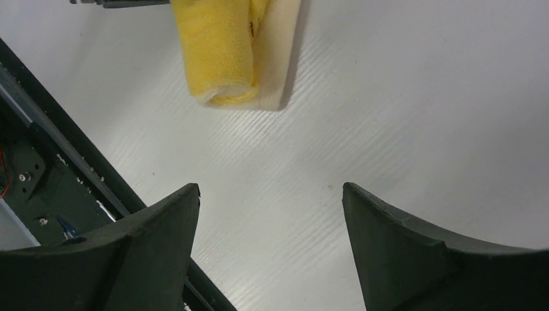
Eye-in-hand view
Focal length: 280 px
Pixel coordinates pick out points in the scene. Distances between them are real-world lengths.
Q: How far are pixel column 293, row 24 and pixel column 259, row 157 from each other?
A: 0.102 m
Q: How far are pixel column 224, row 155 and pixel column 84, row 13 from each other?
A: 0.192 m
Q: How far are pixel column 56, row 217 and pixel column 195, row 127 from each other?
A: 0.216 m
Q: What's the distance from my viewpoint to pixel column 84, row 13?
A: 0.260 m
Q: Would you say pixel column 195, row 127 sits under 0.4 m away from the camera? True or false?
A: true
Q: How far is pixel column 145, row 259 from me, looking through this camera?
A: 0.086 m
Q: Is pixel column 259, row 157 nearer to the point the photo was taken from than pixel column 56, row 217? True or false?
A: true
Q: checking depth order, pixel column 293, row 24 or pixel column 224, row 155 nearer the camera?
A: pixel column 293, row 24
